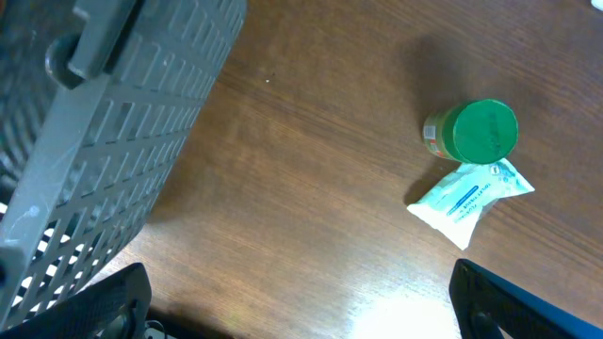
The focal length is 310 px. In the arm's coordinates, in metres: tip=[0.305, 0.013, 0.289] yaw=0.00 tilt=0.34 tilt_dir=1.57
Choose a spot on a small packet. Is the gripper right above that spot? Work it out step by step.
Small packet: pixel (465, 193)
Going straight down, the gripper lands at: (301, 170)
Gap right in the image ~ 0.193 m
Gap up in the image ~ -0.020 m
Image right, in the arm's axes = (cos(yaw), sin(yaw)) = (cos(0.00), sin(0.00)) = (1.000, 0.000)
Image up, in the arm's axes = (-sin(yaw), cos(yaw)) = (0.000, 1.000)
Move = gap right * image right + gap up * image up = 0.193 * (1.000, 0.000) + (-0.020) * (0.000, 1.000) = (0.193, -0.020) m
New position = tip + move = (0.305, 0.013) + (0.193, -0.020) = (0.498, -0.007) m
Distance to move = sqrt(0.193**2 + (-0.020)**2) = 0.194 m
Lined up (within 0.02 m)? 0.194 >= 0.02, so no
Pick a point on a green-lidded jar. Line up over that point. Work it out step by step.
Green-lidded jar: pixel (469, 132)
Going straight down, the gripper lands at: (301, 170)
Gap right in the image ~ 0.167 m
Gap up in the image ~ 0.051 m
Image right, in the arm's axes = (cos(yaw), sin(yaw)) = (cos(0.00), sin(0.00)) = (1.000, 0.000)
Image up, in the arm's axes = (-sin(yaw), cos(yaw)) = (0.000, 1.000)
Move = gap right * image right + gap up * image up = 0.167 * (1.000, 0.000) + 0.051 * (0.000, 1.000) = (0.167, 0.051) m
New position = tip + move = (0.305, 0.013) + (0.167, 0.051) = (0.472, 0.064) m
Distance to move = sqrt(0.167**2 + 0.051**2) = 0.175 m
Lined up already (within 0.02 m)? 0.175 >= 0.02, so no
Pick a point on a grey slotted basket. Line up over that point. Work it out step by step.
Grey slotted basket: pixel (120, 121)
Going straight down, the gripper lands at: (301, 170)
Gap right in the image ~ -0.109 m
Gap up in the image ~ 0.052 m
Image right, in the arm's axes = (cos(yaw), sin(yaw)) = (cos(0.00), sin(0.00)) = (1.000, 0.000)
Image up, in the arm's axes = (-sin(yaw), cos(yaw)) = (0.000, 1.000)
Move = gap right * image right + gap up * image up = -0.109 * (1.000, 0.000) + 0.052 * (0.000, 1.000) = (-0.109, 0.052) m
New position = tip + move = (0.305, 0.013) + (-0.109, 0.052) = (0.196, 0.065) m
Distance to move = sqrt((-0.109)**2 + 0.052**2) = 0.121 m
Lined up already (within 0.02 m)? 0.121 >= 0.02, so no
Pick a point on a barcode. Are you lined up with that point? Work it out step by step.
Barcode: pixel (428, 128)
Going straight down, the gripper lands at: (301, 170)
Gap right in the image ~ 0.151 m
Gap up in the image ~ 0.056 m
Image right, in the arm's axes = (cos(yaw), sin(yaw)) = (cos(0.00), sin(0.00)) = (1.000, 0.000)
Image up, in the arm's axes = (-sin(yaw), cos(yaw)) = (0.000, 1.000)
Move = gap right * image right + gap up * image up = 0.151 * (1.000, 0.000) + 0.056 * (0.000, 1.000) = (0.151, 0.056) m
New position = tip + move = (0.305, 0.013) + (0.151, 0.056) = (0.456, 0.069) m
Distance to move = sqrt(0.151**2 + 0.056**2) = 0.161 m
Lined up (within 0.02 m)? 0.161 >= 0.02, so no
